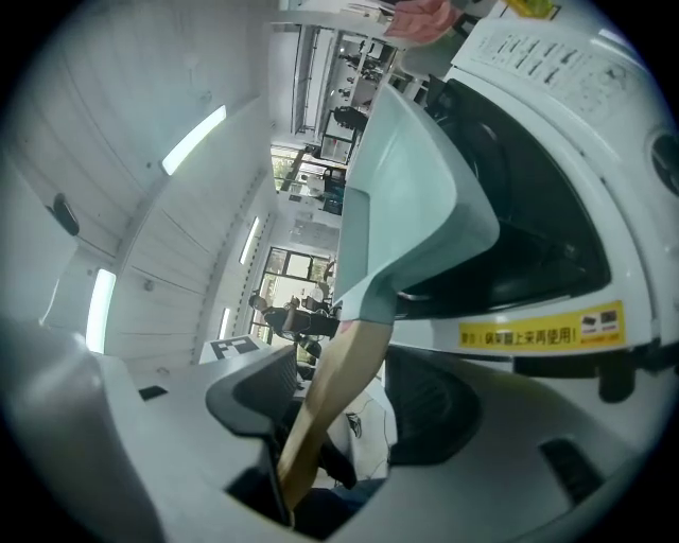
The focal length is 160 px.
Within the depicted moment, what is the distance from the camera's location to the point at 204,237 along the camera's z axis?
221.1 centimetres

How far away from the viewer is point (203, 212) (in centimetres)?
201.9

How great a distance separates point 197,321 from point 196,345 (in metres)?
0.46

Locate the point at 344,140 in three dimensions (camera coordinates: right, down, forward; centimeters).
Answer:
(7.8, -185.3, 193.1)

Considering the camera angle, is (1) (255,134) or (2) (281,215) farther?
(2) (281,215)

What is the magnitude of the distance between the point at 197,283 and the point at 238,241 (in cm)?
133.3

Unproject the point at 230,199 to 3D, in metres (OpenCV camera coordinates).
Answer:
(-2.166, -1.397, 2.703)

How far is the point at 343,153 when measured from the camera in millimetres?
2151

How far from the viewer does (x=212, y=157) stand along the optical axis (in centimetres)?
176.7

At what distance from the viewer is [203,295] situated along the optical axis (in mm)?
2437

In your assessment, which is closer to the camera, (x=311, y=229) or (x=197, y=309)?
(x=197, y=309)

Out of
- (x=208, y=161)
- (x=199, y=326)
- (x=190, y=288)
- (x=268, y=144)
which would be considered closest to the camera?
(x=208, y=161)

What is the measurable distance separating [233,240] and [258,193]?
1.41 m

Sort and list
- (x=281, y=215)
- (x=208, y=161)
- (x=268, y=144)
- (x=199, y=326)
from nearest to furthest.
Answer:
(x=208, y=161), (x=199, y=326), (x=268, y=144), (x=281, y=215)

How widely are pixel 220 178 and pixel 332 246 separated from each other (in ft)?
11.76

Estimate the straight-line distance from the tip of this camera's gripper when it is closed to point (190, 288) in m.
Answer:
3.12

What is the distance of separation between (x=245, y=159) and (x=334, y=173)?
1.91 metres

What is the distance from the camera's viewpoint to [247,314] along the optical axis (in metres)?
4.34

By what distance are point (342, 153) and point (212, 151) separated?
6.585ft

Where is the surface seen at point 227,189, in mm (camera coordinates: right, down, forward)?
(-2101, -1516, 2478)

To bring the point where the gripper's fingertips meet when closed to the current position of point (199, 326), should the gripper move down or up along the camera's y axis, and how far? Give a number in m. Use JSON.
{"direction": "down", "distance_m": 1.009}

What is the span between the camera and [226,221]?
2.78 m

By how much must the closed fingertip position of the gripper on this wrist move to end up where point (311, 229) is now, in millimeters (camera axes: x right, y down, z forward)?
(-889, -1355, 4980)

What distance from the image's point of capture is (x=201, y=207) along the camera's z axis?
1.93 meters

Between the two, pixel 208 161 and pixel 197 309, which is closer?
pixel 208 161

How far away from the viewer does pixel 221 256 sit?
111.33 inches
